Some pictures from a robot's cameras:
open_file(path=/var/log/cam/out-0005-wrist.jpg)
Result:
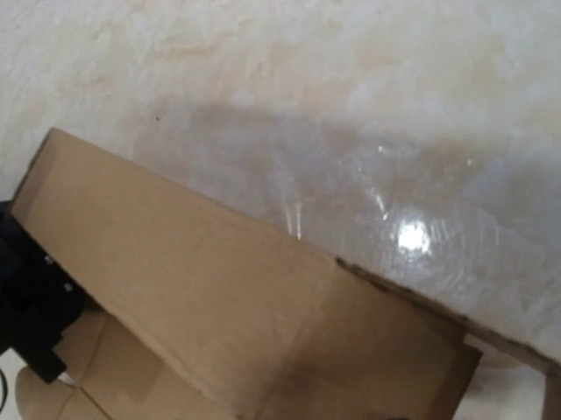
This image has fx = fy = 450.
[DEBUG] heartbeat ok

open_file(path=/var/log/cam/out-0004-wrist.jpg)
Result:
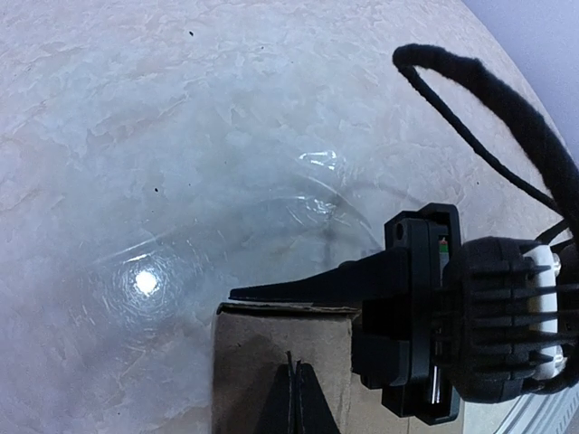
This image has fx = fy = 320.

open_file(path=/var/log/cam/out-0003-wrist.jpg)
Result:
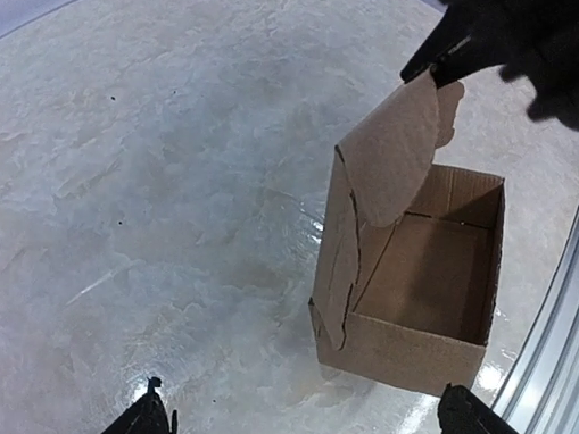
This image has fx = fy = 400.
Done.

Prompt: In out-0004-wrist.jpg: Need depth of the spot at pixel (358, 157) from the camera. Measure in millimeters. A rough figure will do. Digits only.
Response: 249

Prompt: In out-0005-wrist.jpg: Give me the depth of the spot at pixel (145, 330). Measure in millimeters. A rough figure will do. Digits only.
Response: 123

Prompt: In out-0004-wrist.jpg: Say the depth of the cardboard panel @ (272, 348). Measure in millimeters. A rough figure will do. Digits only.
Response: 183

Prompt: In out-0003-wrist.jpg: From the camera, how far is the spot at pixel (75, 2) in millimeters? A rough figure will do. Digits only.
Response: 474

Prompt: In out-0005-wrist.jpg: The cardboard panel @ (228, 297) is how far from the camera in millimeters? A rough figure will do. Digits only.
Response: 116

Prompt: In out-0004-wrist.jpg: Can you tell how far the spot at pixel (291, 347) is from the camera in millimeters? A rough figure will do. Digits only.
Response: 185

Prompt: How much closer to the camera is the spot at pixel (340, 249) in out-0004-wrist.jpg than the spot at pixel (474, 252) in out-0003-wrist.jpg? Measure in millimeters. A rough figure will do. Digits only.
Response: 75

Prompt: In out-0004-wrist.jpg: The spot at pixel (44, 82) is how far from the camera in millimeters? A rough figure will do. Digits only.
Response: 192

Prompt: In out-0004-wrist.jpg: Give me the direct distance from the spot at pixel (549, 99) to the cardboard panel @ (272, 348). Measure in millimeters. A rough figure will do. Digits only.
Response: 648

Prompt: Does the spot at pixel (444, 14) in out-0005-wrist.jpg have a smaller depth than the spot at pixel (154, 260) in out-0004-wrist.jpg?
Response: Nope.

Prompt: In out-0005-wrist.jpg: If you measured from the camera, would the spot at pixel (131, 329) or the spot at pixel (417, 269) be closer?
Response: spot at pixel (131, 329)

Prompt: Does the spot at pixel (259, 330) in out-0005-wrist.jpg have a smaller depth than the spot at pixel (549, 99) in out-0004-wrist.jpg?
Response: Yep.

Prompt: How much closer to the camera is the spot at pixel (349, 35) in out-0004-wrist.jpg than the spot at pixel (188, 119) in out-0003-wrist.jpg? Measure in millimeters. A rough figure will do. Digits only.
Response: 79

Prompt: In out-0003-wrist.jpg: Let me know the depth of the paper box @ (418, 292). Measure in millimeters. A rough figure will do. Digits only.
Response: 276

